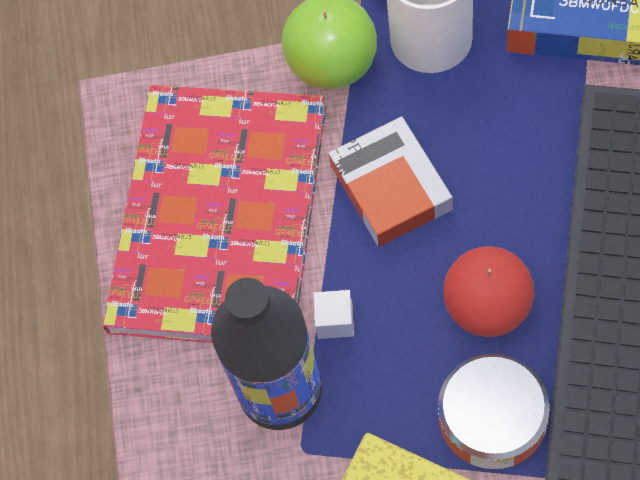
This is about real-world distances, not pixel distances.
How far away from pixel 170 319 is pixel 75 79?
1305 mm

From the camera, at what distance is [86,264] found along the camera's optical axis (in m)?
2.253

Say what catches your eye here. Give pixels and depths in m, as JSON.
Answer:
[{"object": "box", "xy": [390, 181], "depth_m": 1.192}, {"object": "cube", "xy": [333, 314], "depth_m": 1.144}]

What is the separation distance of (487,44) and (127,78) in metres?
0.324

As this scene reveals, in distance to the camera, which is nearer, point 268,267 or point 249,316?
point 249,316

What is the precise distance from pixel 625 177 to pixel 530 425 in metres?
0.235

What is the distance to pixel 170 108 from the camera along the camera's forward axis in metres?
1.250

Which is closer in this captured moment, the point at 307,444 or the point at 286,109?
the point at 307,444

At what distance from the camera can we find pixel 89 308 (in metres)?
2.221

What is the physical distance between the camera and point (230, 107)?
124.5cm

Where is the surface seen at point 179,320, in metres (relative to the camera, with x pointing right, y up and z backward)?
(-0.115, -0.066, -1.166)

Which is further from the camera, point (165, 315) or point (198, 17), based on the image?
point (198, 17)

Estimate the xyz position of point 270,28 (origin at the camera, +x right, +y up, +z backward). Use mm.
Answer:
(-83, 355, -2403)

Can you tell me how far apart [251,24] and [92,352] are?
623 mm

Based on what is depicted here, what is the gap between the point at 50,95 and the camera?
2387 millimetres

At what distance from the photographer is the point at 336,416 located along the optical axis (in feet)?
3.740

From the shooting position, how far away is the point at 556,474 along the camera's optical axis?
1.091 meters

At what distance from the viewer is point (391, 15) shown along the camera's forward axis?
121.6cm
